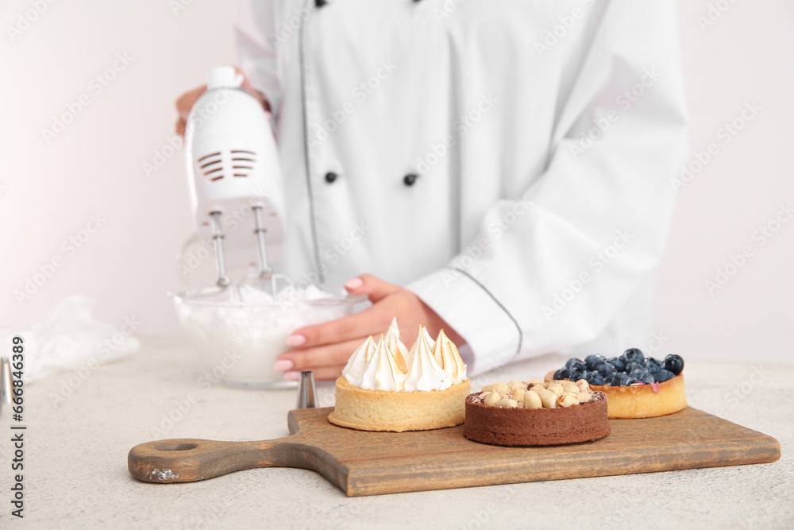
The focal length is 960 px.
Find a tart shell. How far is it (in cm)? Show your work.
Position in the image: (536, 423)
Edges: (463, 425), (607, 422)
Span in the image = sqrt((607 - 463)**2 + (425 - 422)**2) = 144 px
Real span ~ 9.8 cm
Distance from the camera = focal length * real span / span in the image = 960 * 9.8 / 144 = 65.3 cm
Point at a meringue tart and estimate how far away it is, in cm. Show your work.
Position in the image: (402, 385)
Edges: (336, 396), (464, 374)
Span in the image = sqrt((464 - 336)**2 + (396 - 374)**2) = 130 px
Real span ~ 9.6 cm
Distance from the camera = focal length * real span / span in the image = 960 * 9.6 / 130 = 70.9 cm
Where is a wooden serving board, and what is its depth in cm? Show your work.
Position in the image: (456, 454)
Edges: (127, 459), (780, 445)
Span in the image = sqrt((780 - 127)**2 + (459 - 445)**2) = 653 px
Real span ~ 43.4 cm
Distance from the camera = focal length * real span / span in the image = 960 * 43.4 / 653 = 63.8 cm
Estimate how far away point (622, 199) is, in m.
1.010
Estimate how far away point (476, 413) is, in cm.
66.2
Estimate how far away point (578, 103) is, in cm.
104.2
